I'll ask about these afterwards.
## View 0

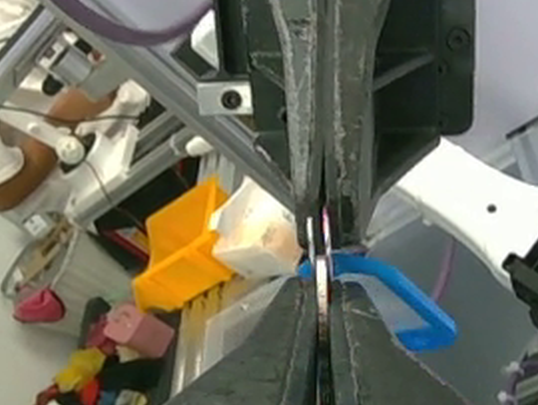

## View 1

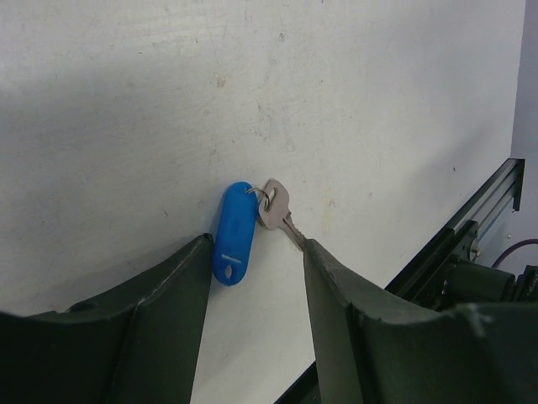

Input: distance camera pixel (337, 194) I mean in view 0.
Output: 14.3cm
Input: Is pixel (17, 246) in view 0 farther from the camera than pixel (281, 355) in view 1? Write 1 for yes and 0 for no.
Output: 1
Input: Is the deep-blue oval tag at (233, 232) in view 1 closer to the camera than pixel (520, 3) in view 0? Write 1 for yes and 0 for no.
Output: 1
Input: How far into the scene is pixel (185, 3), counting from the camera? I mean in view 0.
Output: 71.4cm
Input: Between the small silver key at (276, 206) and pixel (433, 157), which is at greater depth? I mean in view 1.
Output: pixel (433, 157)
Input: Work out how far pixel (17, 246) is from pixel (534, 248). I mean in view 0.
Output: 273.6cm
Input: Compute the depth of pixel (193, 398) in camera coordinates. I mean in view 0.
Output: 9.1cm
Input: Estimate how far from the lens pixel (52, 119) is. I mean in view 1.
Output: 10.5cm
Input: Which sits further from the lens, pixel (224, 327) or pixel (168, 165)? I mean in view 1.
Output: pixel (224, 327)
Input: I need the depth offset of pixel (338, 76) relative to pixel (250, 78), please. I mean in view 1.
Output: 4.2cm
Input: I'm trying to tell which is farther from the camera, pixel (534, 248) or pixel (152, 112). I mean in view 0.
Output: pixel (152, 112)
